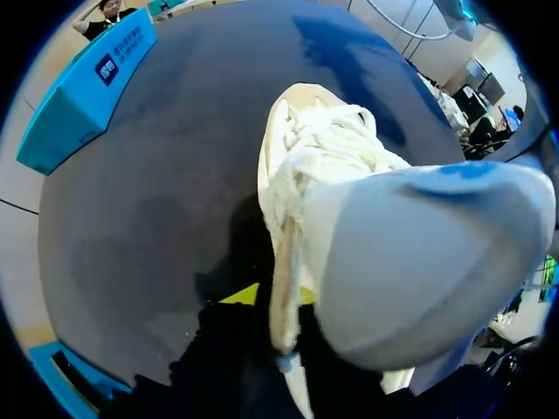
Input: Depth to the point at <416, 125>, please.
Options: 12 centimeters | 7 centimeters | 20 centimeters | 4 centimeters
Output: 20 centimeters
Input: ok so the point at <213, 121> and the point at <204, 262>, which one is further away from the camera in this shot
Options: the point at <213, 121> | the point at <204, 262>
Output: the point at <213, 121>
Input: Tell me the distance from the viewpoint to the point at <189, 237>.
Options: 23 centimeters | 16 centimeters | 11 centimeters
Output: 16 centimeters
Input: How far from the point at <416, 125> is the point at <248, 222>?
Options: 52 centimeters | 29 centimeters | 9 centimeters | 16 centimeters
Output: 29 centimeters
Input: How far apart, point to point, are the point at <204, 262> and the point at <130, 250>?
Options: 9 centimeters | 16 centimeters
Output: 9 centimeters
